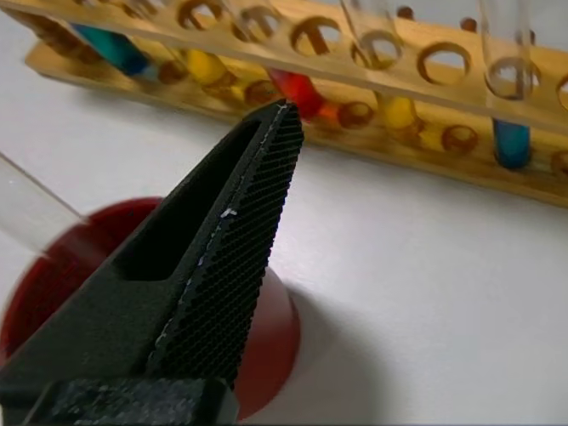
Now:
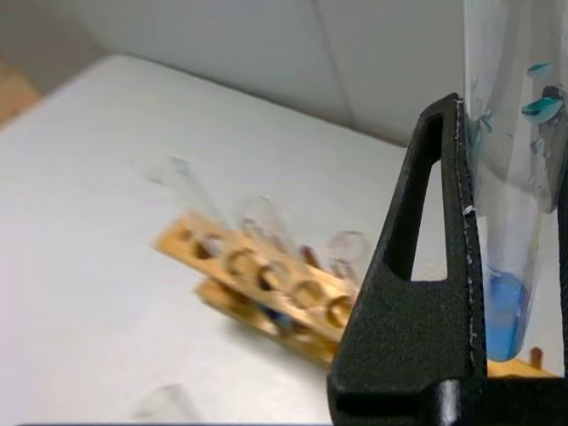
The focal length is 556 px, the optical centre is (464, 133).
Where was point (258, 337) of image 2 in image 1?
[122, 101]
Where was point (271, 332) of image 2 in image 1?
[134, 89]
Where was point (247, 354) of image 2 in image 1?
[114, 121]
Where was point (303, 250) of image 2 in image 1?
out of view
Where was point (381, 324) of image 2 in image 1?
on the gripper
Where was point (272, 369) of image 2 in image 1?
[147, 132]
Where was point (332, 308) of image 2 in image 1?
[190, 12]
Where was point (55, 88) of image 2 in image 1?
out of view
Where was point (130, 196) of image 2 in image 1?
out of view
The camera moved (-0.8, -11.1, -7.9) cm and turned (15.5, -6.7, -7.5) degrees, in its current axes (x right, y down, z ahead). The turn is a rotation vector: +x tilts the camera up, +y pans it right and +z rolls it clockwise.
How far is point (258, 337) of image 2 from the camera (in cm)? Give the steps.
Same point in image 1: (122, 101)
Lens distortion: small
Corrected for the turn = (122, 101) rotated by (-15.5, 6.7, 7.5) degrees = (200, 212)
Parallax in y = 212 - 337 = -125 px
Pixels from centre = 212 - 133 = 79 px
Depth = (focal length * move down - pixels from centre * move ahead) / parallax = (556 * (-11.1) - 79 * (-7.9)) / (-125) = (-6171.6 - (-624.1)) / (-125) = -5547.5 / (-125) = 44.4 cm
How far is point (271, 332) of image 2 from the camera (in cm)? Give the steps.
Same point in image 1: (134, 89)
Lens distortion: small
Corrected for the turn = (134, 89) rotated by (-15.5, 6.7, 7.5) degrees = (214, 202)
Parallax in y = 202 - 332 = -130 px
Pixels from centre = 202 - 133 = 69 px
Depth = (focal length * move down - pixels from centre * move ahead) / parallax = (556 * (-11.1) - 69 * (-7.9)) / (-130) = (-6171.6 - (-545.1)) / (-130) = -5626.5 / (-130) = 43.3 cm
